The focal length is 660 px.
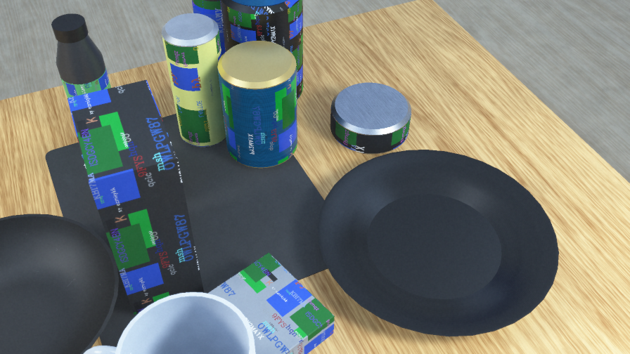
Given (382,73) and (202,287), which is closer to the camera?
(202,287)

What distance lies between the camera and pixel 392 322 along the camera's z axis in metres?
0.524

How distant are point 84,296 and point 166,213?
0.436ft

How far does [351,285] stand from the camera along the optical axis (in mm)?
551

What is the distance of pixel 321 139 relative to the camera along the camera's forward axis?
70.5 centimetres

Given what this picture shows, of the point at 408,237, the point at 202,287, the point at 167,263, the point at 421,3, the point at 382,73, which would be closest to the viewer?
the point at 167,263

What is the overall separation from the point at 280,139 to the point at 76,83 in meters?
0.203

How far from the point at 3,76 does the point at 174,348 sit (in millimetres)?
1854

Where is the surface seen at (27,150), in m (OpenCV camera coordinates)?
(-0.302, -0.028, 0.689)

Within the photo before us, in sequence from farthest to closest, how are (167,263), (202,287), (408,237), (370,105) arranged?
(370,105), (408,237), (202,287), (167,263)

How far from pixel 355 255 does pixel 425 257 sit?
0.063 metres

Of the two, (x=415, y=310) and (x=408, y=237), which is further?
(x=408, y=237)

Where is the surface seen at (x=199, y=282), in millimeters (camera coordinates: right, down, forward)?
(-98, 89, 555)

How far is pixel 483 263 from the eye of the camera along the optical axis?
586 millimetres

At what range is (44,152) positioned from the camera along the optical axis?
687 mm

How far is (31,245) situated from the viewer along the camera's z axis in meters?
0.580

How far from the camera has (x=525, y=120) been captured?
730 mm

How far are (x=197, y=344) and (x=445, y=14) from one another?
588 mm

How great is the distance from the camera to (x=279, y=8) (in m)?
0.643

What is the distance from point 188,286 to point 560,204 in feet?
1.193

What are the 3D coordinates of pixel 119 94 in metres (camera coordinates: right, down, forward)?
(-0.148, -0.063, 0.497)

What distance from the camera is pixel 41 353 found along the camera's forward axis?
52.0 cm

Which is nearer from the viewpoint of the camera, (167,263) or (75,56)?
(167,263)
